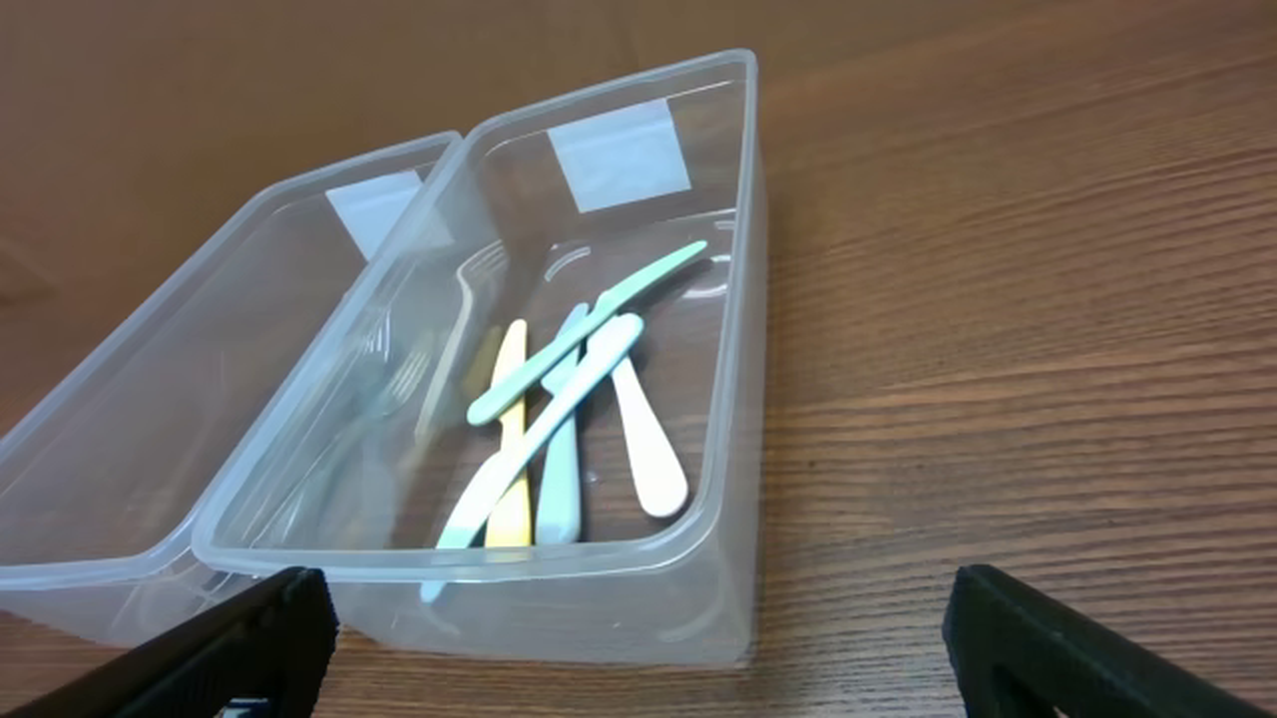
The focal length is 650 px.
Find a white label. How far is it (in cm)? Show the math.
Pixel: (619, 150)
Edges: (565, 173), (677, 143)
Apparent span = sqrt((677 - 565)^2 + (173 - 143)^2) = 116 px
Actual span: about 7.8 cm
Depth = focal length * actual span / apparent span = 650 * 7.8 / 116 = 43.7 cm
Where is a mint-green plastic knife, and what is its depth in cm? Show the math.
Pixel: (507, 389)
Edges: (468, 421), (682, 247)
Apparent span = sqrt((682 - 468)^2 + (421 - 247)^2) = 276 px
Actual span: about 16.3 cm
Depth = focal length * actual span / apparent span = 650 * 16.3 / 276 = 38.4 cm
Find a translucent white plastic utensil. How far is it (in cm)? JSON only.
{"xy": [619, 336], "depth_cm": 34.9}
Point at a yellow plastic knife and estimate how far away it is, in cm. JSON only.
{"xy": [511, 515], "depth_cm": 29.6}
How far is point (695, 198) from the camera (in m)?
0.427
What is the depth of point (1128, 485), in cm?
22.4
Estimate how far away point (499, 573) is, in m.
0.169
